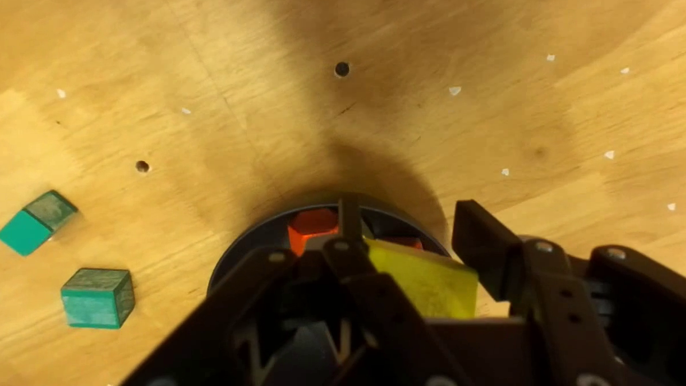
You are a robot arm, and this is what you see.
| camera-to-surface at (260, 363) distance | 4 in |
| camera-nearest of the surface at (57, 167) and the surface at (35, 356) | the surface at (57, 167) |
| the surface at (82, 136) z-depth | 12 in |
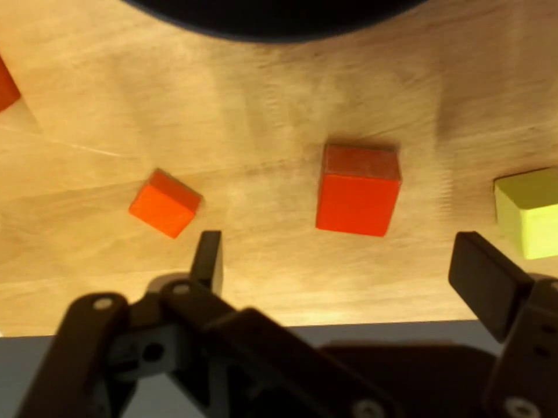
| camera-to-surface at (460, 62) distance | 8 in |
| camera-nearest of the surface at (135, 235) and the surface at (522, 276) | the surface at (522, 276) |
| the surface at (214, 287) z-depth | 5 in |
